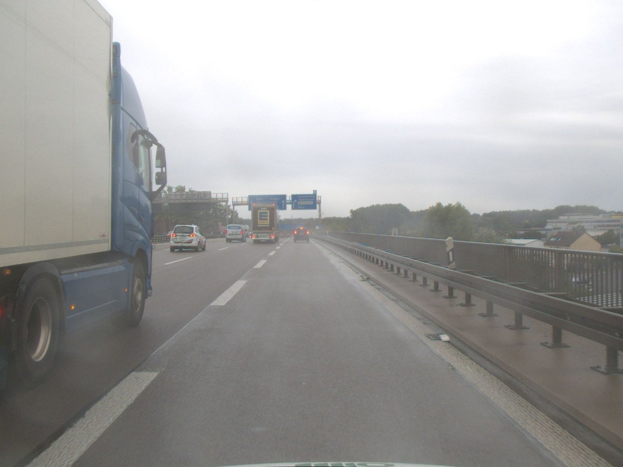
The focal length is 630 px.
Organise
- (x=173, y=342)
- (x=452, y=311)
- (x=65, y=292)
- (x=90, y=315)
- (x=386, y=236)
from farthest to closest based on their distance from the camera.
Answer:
1. (x=386, y=236)
2. (x=452, y=311)
3. (x=173, y=342)
4. (x=90, y=315)
5. (x=65, y=292)

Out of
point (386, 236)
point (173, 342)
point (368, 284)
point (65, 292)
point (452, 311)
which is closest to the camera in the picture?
point (65, 292)

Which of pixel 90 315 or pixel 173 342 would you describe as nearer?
pixel 90 315

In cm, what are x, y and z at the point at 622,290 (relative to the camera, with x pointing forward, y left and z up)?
(791, -391, -68)

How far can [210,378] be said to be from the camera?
6548mm

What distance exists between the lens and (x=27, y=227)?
550 cm

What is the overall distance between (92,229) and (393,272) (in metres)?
13.9

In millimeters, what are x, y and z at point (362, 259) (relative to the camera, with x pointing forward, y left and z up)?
(28151, -2270, -1105)

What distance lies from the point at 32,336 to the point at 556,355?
17.9 ft

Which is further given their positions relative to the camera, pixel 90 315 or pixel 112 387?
pixel 90 315

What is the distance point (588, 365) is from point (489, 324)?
111 inches

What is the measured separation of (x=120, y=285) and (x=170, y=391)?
120 inches

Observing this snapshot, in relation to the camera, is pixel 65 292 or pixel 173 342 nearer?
pixel 65 292

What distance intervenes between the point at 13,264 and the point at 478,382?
176 inches

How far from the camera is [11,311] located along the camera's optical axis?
5301mm

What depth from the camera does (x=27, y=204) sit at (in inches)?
217

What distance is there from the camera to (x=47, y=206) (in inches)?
235

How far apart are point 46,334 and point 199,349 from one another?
90.1 inches

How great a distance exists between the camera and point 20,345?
5336mm

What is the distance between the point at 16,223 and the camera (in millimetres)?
5266

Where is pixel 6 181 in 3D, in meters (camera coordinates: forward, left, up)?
(5.09, 2.47, 0.41)

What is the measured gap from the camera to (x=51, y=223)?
6033 millimetres

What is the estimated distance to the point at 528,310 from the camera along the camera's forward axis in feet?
25.2
